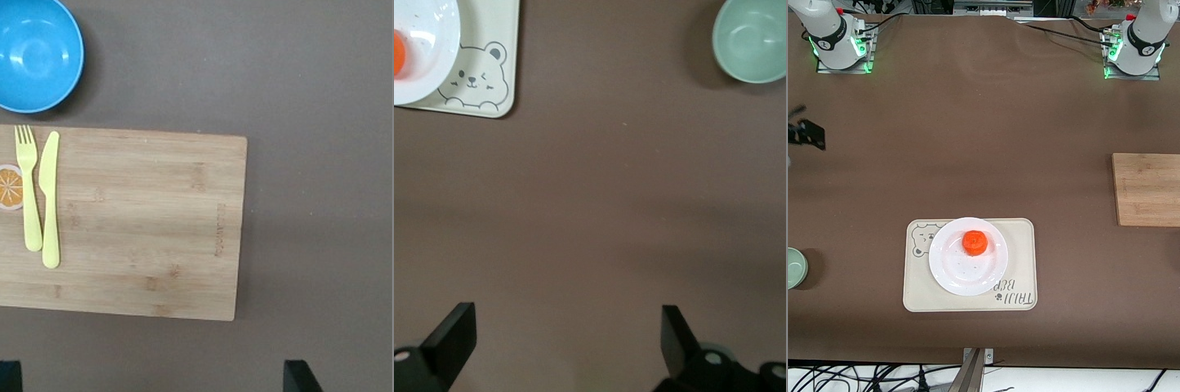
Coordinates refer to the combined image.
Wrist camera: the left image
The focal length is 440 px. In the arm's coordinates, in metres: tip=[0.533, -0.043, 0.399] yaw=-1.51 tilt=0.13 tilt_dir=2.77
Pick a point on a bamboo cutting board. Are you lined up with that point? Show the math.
Bamboo cutting board: at (144, 223)
Where the gripper would land: (190, 189)
Gap right in the picture ≈ -0.058 m
Gap up in the picture ≈ -0.041 m
Picture right, in the arm's axes = (cos(yaw), sin(yaw)) = (cos(-1.51), sin(-1.51)) = (0.061, -0.998)
Picture up, in the arm's axes = (-sin(yaw), cos(yaw)) = (0.998, 0.061)
Move = gap right · picture right + gap up · picture up = -0.058 · (0.061, -0.998) + (-0.041) · (0.998, 0.061) = (-0.044, 0.055) m
Goal = tip + move = (0.533, -0.043) + (-0.044, 0.055) = (0.489, 0.012) m
Length of the move = √((-0.044)² + 0.055²) = 0.070 m
Lined up (within 0.02 m)? 0.070 ≥ 0.02, so no
